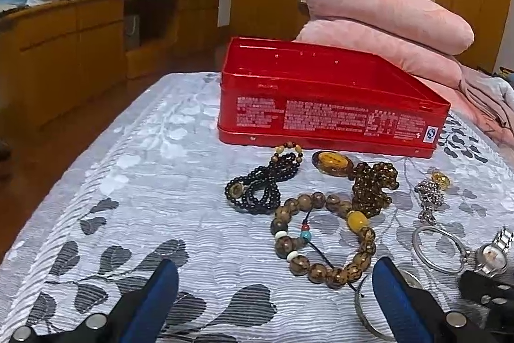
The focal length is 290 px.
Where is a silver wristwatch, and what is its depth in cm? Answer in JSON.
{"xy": [493, 251], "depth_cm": 18.3}
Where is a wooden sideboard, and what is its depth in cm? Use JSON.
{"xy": [86, 49], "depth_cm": 121.8}
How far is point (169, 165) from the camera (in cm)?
23.4
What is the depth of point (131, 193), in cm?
19.9
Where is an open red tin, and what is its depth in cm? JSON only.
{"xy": [332, 116], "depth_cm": 26.3}
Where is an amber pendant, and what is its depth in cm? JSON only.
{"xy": [332, 161], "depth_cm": 25.9}
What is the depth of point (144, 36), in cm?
189.3
